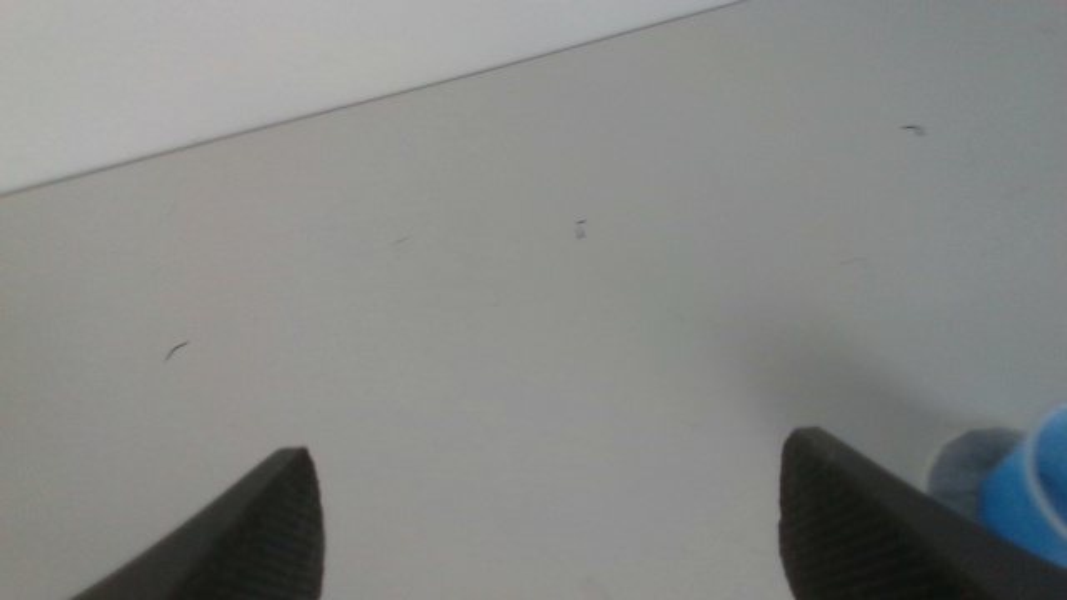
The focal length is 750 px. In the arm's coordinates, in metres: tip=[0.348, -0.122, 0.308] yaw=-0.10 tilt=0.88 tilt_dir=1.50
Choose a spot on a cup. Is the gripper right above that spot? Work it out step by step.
Cup: at (1036, 497)
Where the gripper would land: below the picture
Gap right in the picture ≈ 0.198 m
Gap up in the picture ≈ 0.041 m
Picture right, in the arm's axes = (cos(yaw), sin(yaw)) = (cos(-0.10), sin(-0.10)) = (0.995, -0.100)
Picture up, in the arm's axes = (-sin(yaw), cos(yaw)) = (0.100, 0.995)
Move = gap right × picture right + gap up × picture up = 0.198 × (0.995, -0.100) + 0.041 × (0.100, 0.995) = (0.201, 0.021) m
New position = tip + move = (0.348, -0.122) + (0.201, 0.021) = (0.549, -0.101) m
Distance to move = √(0.201² + 0.021²) = 0.202 m
Lined up (within 0.02 m)? 0.202 ≥ 0.02, so no
